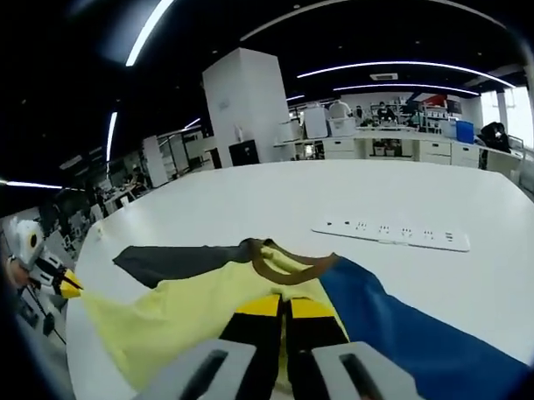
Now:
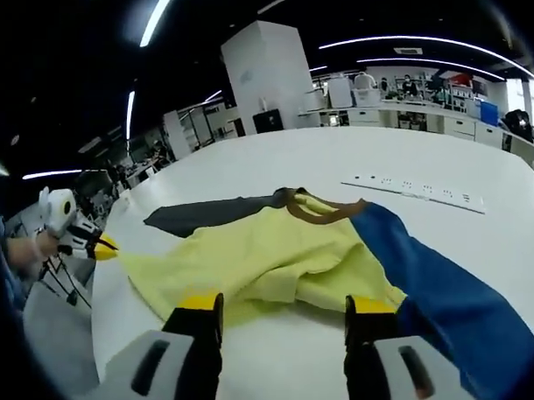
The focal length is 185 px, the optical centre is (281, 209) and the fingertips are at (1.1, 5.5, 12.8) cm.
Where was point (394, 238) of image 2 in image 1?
[368, 300]
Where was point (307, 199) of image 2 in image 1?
[274, 253]
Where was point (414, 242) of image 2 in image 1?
[391, 301]
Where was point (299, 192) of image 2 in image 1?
[266, 245]
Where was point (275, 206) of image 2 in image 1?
[240, 260]
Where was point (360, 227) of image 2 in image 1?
[330, 288]
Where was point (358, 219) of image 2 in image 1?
[328, 278]
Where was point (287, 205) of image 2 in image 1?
[252, 260]
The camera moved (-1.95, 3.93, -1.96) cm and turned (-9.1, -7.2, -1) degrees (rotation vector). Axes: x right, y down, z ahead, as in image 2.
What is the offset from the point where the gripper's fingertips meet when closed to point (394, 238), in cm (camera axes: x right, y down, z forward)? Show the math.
Match in image 1: (368, 300)
Lens distortion: too large to triangulate
Depth by eye ~ 18.5 cm
Right of the camera ~ 13.2 cm
Down from the camera ~ 3.4 cm
Offset = (right, down, depth) - fingertips = (13.2, 3.4, 18.5) - (1.1, 5.5, 12.8) = (12.1, -2.1, 5.7) cm
Is that point where the fingertips would close? no
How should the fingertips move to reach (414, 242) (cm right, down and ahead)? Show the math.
Match in image 1: (391, 301)
Lens distortion: too large to triangulate
Depth by eye ~ 17.4 cm
Right of the camera ~ 15.7 cm
Down from the camera ~ 3.9 cm
Offset = (right, down, depth) - fingertips = (15.7, 3.9, 17.4) - (1.1, 5.5, 12.8) = (14.6, -1.6, 4.6) cm
Is that point where the fingertips would close? no
